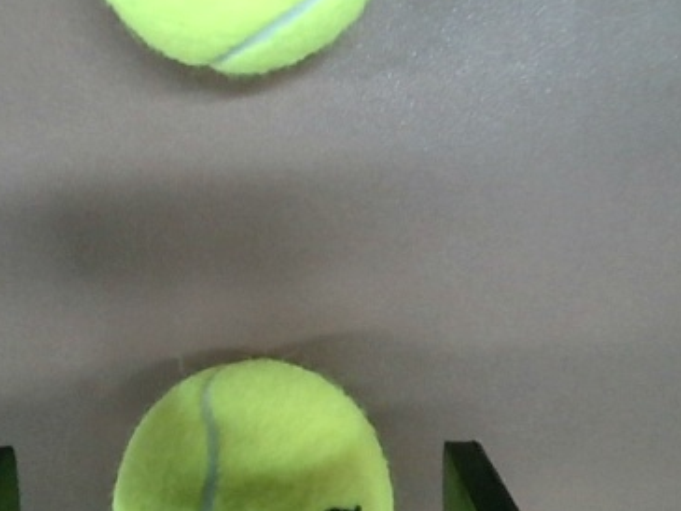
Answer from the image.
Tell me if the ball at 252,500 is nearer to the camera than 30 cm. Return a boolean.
true

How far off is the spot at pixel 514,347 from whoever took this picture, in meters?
Somewhere near 0.207 m.

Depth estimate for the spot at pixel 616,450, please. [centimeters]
21.3 cm or so.

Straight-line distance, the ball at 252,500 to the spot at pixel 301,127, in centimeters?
It's about 9.6 cm.

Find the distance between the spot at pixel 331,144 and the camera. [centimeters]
Estimated at 19.5 cm.

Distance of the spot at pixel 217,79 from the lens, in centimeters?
Maybe 19.1 cm.

